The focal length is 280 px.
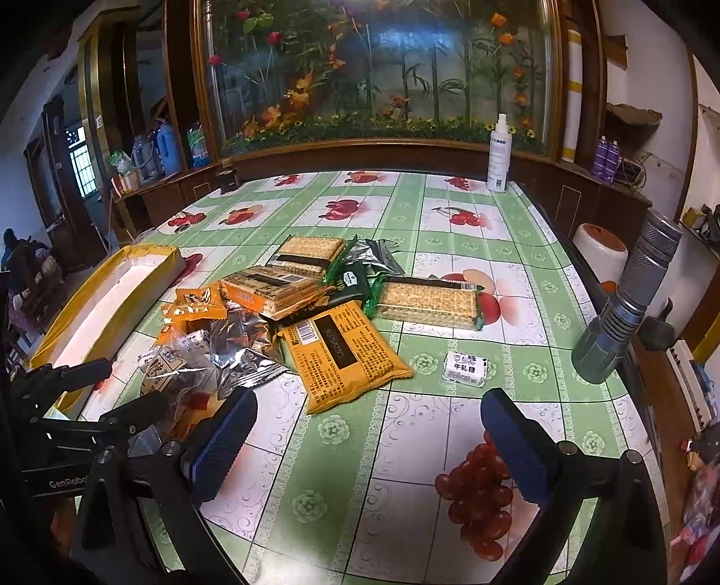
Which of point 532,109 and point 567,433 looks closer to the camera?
point 567,433

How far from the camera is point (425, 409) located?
186 mm

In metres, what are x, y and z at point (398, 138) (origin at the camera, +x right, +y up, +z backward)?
(0.141, 0.794, -1.100)

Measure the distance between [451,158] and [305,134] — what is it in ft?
2.370

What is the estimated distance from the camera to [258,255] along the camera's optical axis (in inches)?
13.96

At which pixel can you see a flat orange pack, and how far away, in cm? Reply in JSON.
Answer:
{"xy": [342, 351], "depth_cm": 20.5}

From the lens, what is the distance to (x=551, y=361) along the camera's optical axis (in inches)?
8.03

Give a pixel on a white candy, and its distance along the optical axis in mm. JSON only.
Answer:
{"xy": [466, 369], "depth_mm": 191}

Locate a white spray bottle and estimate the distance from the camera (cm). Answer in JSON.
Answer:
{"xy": [498, 153], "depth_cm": 44.7}

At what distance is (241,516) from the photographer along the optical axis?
0.423ft

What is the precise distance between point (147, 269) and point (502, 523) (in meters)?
0.559

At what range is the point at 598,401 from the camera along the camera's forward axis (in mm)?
166

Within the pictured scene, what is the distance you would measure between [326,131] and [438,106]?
0.559 m

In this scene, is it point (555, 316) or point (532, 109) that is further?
point (532, 109)

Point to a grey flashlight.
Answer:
(630,297)

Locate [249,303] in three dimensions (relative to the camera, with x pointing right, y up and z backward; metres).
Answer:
(-0.109, 0.006, -0.238)

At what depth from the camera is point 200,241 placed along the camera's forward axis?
0.417 m

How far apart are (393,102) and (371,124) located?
156 mm

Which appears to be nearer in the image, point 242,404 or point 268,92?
point 242,404

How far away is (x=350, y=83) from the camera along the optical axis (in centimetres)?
97.4

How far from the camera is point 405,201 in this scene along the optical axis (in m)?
0.460
